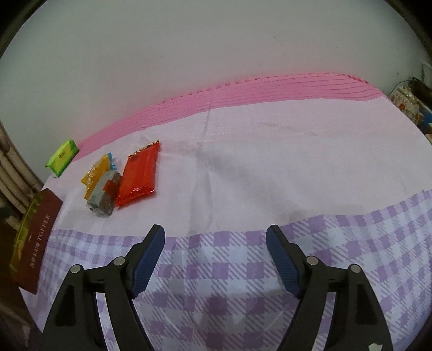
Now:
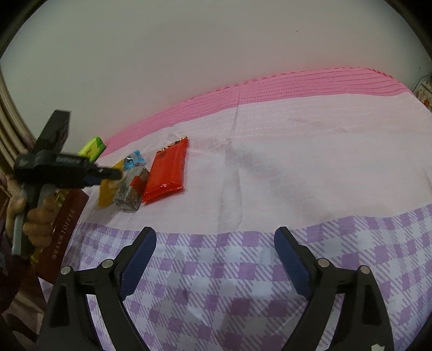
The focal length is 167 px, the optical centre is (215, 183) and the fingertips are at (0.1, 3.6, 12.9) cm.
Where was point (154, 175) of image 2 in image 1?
[127, 179]
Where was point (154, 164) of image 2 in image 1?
[126, 168]
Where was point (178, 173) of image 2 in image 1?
[150, 177]
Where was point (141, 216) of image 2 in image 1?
[115, 220]
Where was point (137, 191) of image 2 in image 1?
[110, 196]
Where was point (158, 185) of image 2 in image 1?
[131, 189]
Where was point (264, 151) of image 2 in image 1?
[234, 154]
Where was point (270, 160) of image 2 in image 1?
[240, 163]
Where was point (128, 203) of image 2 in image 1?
[101, 208]
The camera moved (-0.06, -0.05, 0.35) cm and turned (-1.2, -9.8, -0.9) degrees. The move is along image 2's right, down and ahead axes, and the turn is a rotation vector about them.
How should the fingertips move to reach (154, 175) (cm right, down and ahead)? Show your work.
Same point in image 1: (127, 179)
Lens distortion: too large to triangulate
Depth by eye ≈ 21.6 cm
Right of the camera ≈ -8.2 cm
Down from the camera ≈ -1.1 cm
From the fingertips = (right, down, depth) - fingertips = (-8.2, -1.1, 21.6) - (0.1, 3.6, 12.9) = (-8.3, -4.7, 8.7) cm
Between the fingers? no
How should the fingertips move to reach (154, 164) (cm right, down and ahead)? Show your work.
Same point in image 1: (126, 168)
Lens distortion: too large to triangulate
Depth by eye ≈ 23.7 cm
Right of the camera ≈ -9.2 cm
Down from the camera ≈ -2.9 cm
From the fingertips = (right, down, depth) - fingertips = (-9.2, -2.9, 23.7) - (0.1, 3.6, 12.9) = (-9.3, -6.5, 10.8) cm
Between the fingers? no
